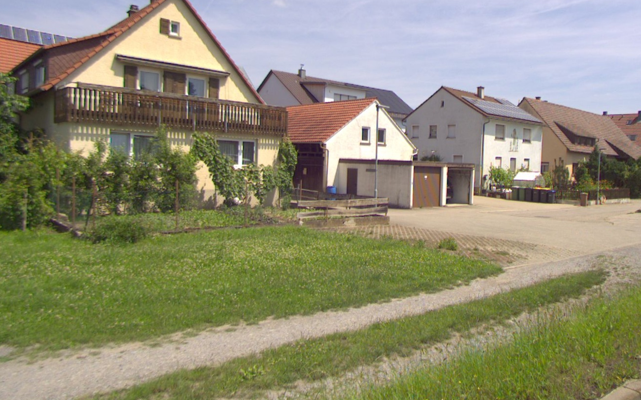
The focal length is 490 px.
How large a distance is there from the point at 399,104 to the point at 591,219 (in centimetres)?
3383

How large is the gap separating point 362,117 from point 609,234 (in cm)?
1828

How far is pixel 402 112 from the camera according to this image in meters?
51.4

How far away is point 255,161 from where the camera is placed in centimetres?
2267

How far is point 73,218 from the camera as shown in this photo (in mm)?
16039

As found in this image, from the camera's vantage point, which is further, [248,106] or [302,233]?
[248,106]

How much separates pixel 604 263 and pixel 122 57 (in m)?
18.8

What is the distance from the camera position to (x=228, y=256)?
30.9 feet

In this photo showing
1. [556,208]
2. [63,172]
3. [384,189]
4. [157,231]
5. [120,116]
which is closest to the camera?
[157,231]

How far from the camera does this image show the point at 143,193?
18.1 meters

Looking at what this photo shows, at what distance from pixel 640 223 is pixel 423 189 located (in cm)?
1059

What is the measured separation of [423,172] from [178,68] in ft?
44.1

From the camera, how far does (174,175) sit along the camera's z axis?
61.3 ft

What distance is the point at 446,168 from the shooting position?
2762 cm

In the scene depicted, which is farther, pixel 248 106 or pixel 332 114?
pixel 332 114

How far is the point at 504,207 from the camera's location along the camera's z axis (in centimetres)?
2869

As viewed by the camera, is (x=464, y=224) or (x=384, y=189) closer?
(x=464, y=224)

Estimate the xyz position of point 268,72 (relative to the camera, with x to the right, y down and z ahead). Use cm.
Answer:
(-493, -1180, 4706)

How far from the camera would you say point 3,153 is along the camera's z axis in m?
18.2

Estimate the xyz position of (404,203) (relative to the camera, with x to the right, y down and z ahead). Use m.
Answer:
(4.62, 0.16, 26.31)

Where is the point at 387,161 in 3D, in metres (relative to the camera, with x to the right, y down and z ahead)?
(3.79, -2.07, 27.18)

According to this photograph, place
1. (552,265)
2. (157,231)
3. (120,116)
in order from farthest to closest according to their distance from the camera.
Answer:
(120,116) → (157,231) → (552,265)

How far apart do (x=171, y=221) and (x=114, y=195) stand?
2.67m
